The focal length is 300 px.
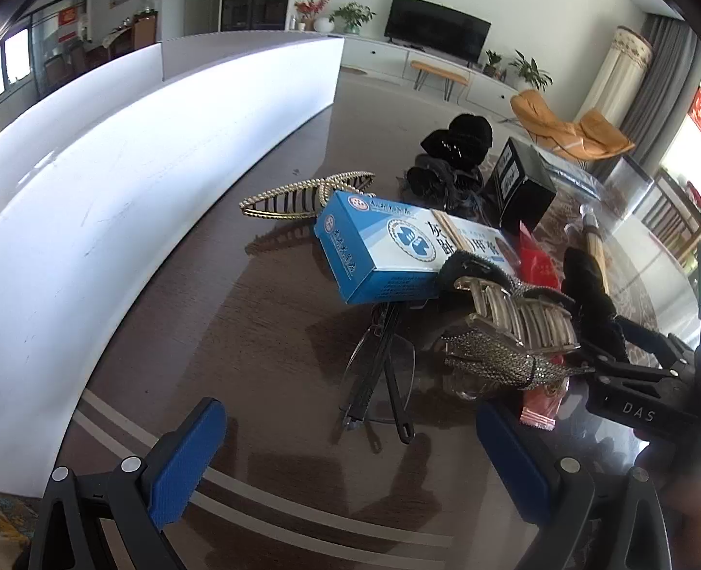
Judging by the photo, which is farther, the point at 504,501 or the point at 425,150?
the point at 425,150

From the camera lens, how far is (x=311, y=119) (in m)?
0.306

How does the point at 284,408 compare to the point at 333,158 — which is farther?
the point at 333,158

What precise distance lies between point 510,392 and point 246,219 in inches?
7.77

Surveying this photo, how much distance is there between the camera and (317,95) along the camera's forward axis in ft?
0.962

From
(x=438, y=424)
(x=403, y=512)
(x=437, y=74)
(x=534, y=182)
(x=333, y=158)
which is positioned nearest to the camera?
(x=403, y=512)

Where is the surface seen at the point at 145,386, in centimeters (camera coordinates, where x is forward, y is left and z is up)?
(11.3, 9.9, -4.6)

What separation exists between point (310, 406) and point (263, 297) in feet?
0.207

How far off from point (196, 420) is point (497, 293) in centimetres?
12.2

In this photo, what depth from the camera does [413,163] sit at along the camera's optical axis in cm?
27.6

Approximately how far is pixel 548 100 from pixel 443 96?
105.8cm

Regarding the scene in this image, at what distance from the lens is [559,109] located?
195.6 centimetres

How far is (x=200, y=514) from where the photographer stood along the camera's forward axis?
8.4cm

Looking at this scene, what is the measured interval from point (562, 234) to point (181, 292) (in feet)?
1.165

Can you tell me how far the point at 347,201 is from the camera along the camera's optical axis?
10.9 centimetres

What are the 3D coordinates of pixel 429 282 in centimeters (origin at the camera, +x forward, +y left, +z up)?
(11.5, -3.1, 0.1)

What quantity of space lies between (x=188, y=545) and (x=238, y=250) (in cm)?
16.1

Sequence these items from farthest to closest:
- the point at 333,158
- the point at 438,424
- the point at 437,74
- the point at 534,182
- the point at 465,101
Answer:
the point at 465,101 > the point at 437,74 > the point at 333,158 > the point at 534,182 > the point at 438,424

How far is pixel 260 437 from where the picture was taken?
0.112 m

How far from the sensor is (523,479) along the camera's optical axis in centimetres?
6.0

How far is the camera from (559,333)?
116 mm

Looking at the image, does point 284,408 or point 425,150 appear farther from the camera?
point 425,150

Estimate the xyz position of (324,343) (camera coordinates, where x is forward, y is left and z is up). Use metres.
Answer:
(0.145, 0.013, -0.029)
